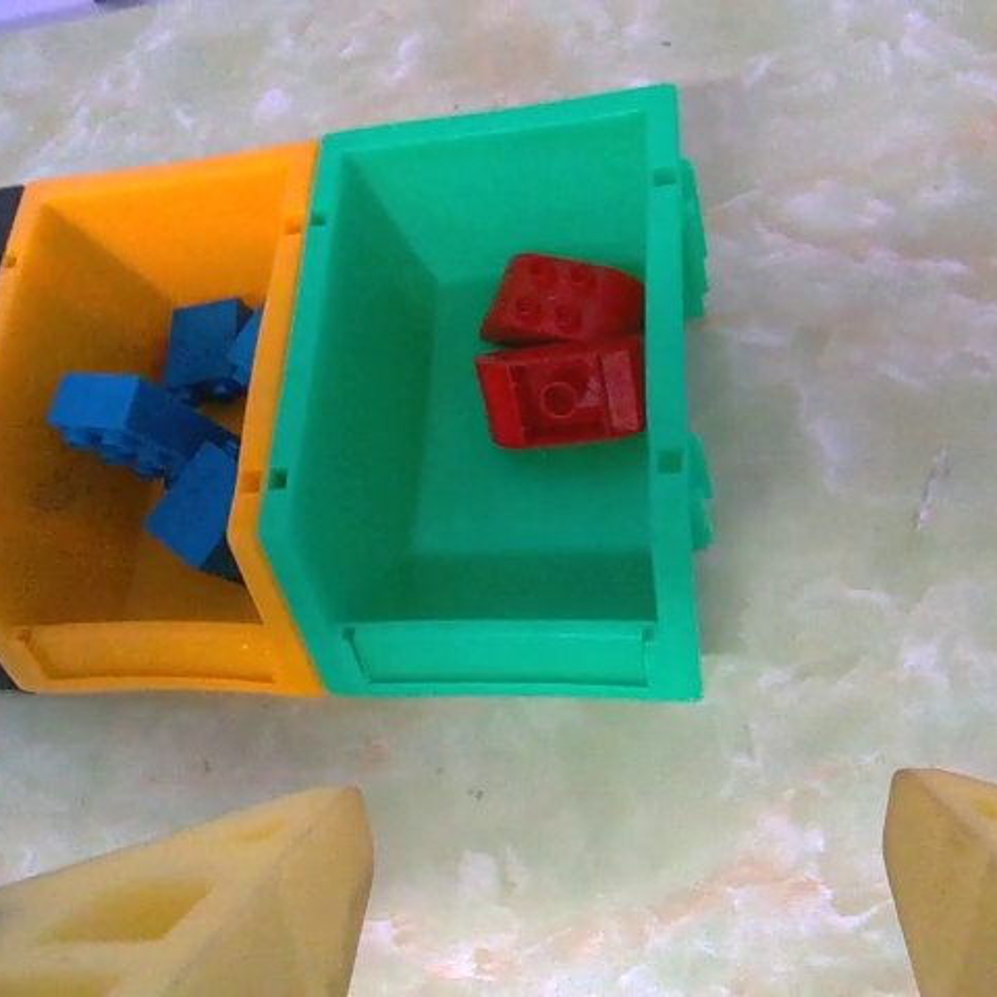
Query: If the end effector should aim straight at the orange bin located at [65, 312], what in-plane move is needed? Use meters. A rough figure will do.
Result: left by 0.20 / up by 0.01
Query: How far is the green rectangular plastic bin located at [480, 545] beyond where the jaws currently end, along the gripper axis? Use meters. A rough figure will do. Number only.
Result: 0.19
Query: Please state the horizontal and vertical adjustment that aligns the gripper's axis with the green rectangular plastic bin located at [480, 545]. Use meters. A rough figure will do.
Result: left by 0.05 / down by 0.07
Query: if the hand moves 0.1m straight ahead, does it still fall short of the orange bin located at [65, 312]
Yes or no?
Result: yes
